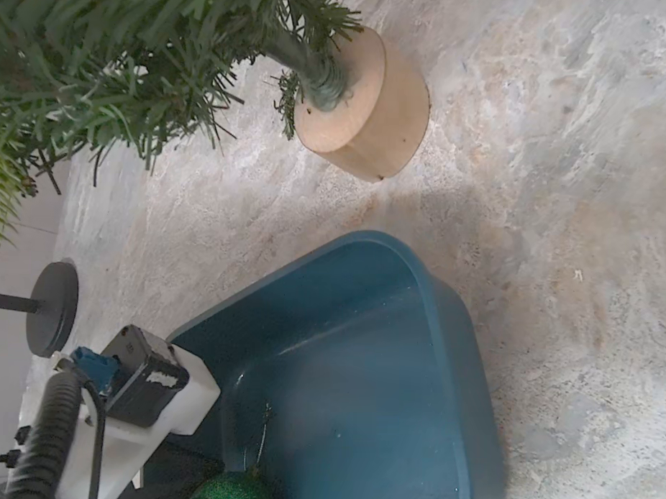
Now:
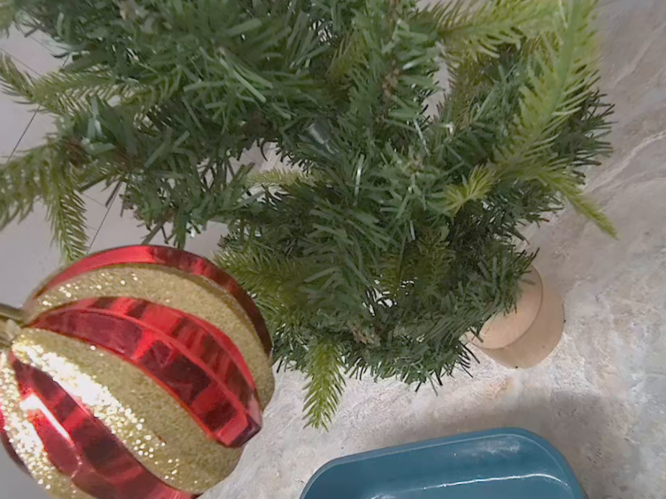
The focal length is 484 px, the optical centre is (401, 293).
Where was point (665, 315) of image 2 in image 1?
[543, 60]
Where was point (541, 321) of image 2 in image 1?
[391, 100]
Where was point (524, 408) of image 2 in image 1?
[393, 223]
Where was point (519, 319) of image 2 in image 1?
[361, 103]
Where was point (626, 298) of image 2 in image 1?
[498, 55]
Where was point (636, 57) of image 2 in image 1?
out of view
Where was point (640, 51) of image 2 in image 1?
out of view
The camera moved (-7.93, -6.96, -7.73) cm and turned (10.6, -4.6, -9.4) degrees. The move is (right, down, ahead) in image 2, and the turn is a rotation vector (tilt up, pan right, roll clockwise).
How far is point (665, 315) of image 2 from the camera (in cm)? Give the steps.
In image 1: (543, 60)
Lens distortion: small, but non-square pixels can throw off triangulation
Depth by eye ~ 36.0 cm
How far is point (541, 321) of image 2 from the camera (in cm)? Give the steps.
In image 1: (391, 100)
Lens distortion: small, but non-square pixels can throw off triangulation
Depth by eye ~ 37.7 cm
